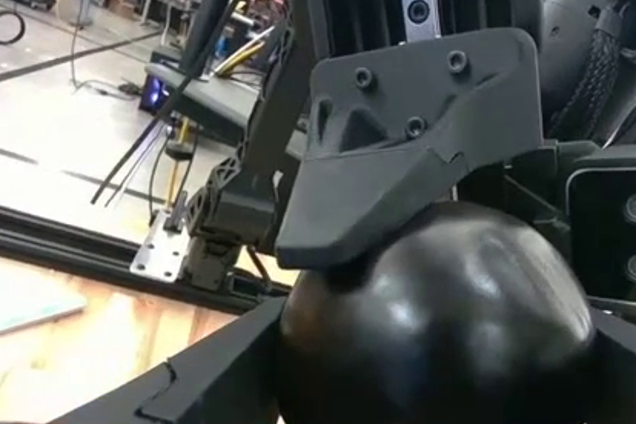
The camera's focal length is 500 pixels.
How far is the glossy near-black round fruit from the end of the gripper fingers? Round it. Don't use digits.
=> Four centimetres.
